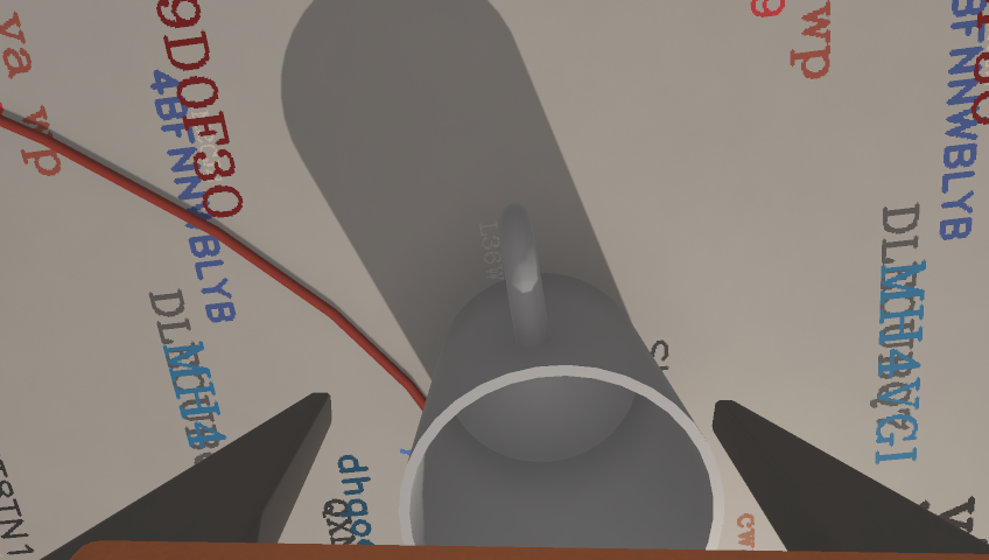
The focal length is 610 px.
Q: Estimate the gripper-frame move that brings the fingertips to the mug at column 554, row 428.
A: 2.1 centimeters to the right, then 7.0 centimeters down, then 10.9 centimeters forward
Q: What is the lateral distance, with direction, from the gripper tips to the spot at pixel column 841, row 278?
A: 13.9 centimeters to the right
Q: Tell me the gap between the fingertips and the spot at pixel column 117, row 62.
A: 21.6 centimeters
Q: pointing at the spot at pixel column 54, row 214: required horizontal and vertical move
A: 19.0 centimeters to the left, then 2.4 centimeters up
